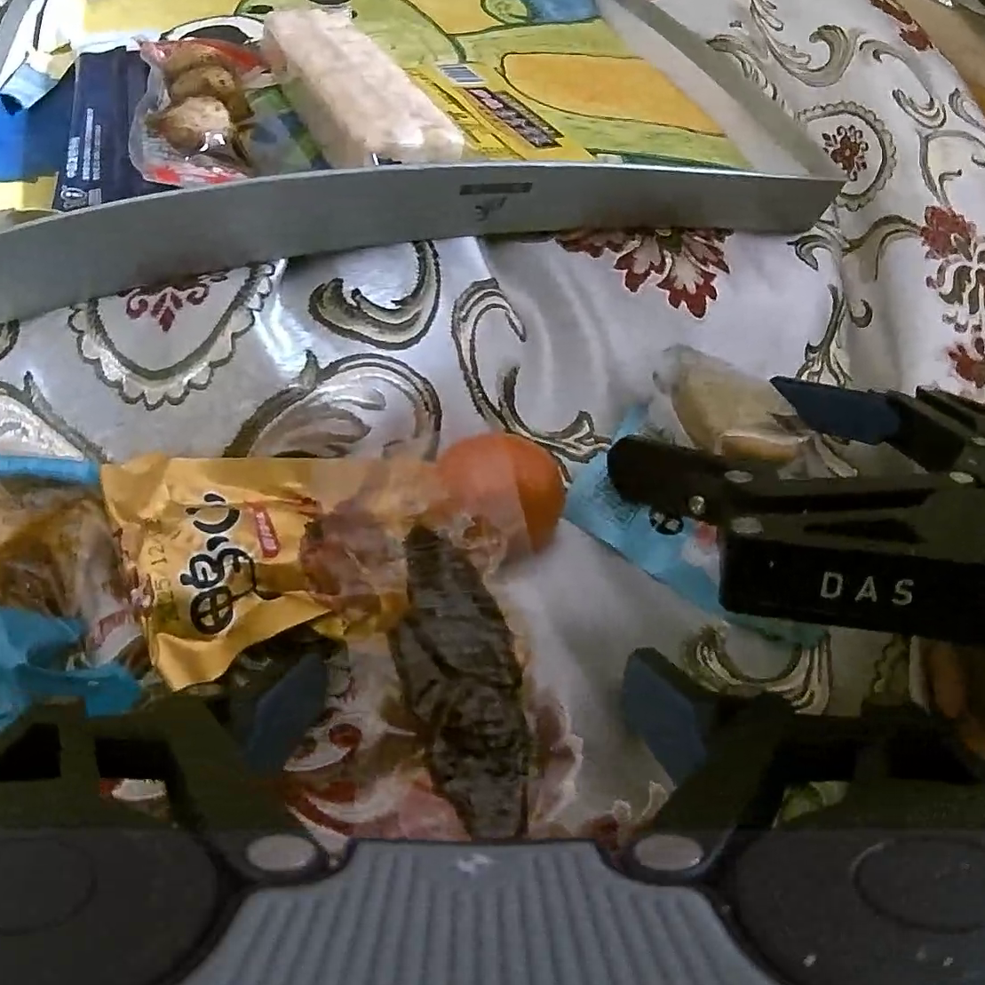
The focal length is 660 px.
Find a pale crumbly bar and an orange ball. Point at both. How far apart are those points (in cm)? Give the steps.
Pale crumbly bar: pixel (363, 93), depth ≈ 18.4 cm
Orange ball: pixel (505, 480), depth ≈ 17.0 cm
Difference in the image plane ≈ 13.6 cm
Depth difference = 18.4 - 17.0 = 1.4 cm
Total distance = sqrt(difference in the image plane^2 + depth difference^2) = sqrt(13.6^2 + 1.4^2) = 13.7 cm
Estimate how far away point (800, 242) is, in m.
0.259
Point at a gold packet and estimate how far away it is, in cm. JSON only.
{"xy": [221, 560], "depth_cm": 14.8}
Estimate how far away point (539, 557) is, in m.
0.185
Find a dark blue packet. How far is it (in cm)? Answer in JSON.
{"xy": [101, 133], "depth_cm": 17.0}
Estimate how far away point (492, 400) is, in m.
0.201
